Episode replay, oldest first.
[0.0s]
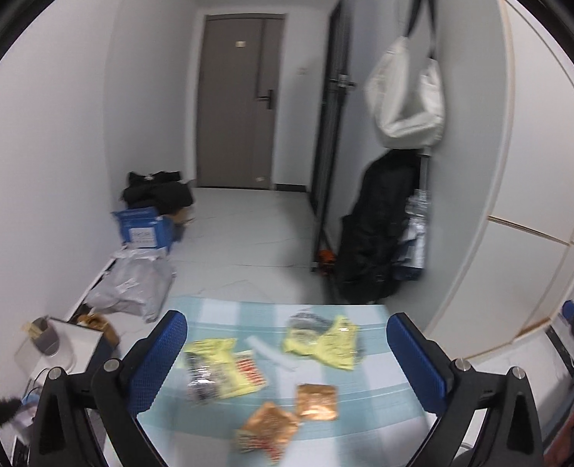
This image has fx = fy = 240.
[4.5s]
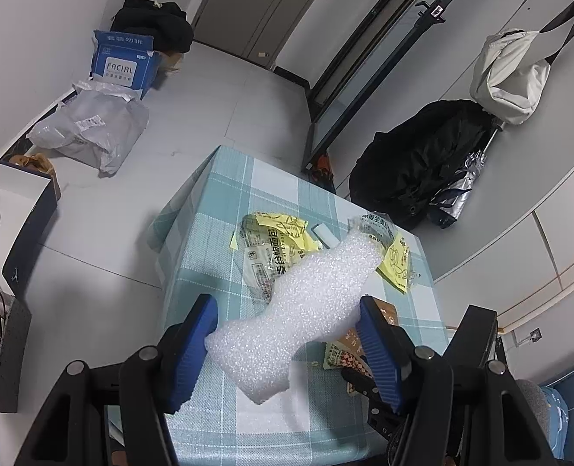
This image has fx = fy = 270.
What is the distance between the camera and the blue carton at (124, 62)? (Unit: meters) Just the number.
0.793
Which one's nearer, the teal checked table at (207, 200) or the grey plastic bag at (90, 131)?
teal checked table
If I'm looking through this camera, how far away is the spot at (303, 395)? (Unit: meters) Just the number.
0.221
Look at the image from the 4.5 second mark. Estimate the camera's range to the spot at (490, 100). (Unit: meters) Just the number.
0.406
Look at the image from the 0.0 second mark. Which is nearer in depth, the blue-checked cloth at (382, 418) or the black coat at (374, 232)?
blue-checked cloth
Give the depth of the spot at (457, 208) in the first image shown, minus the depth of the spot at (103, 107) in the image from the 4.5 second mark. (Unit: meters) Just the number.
-0.247
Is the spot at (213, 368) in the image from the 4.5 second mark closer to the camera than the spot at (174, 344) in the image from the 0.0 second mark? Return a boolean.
False
